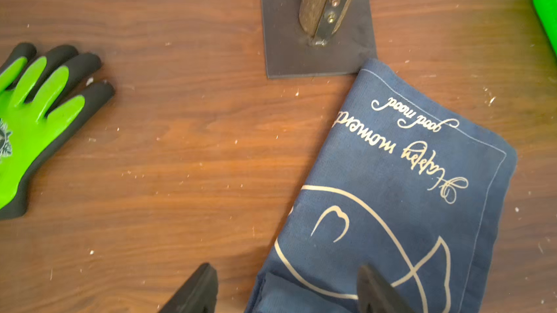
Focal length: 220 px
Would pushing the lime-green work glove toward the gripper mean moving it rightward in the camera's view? yes
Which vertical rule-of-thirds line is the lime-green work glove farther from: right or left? right
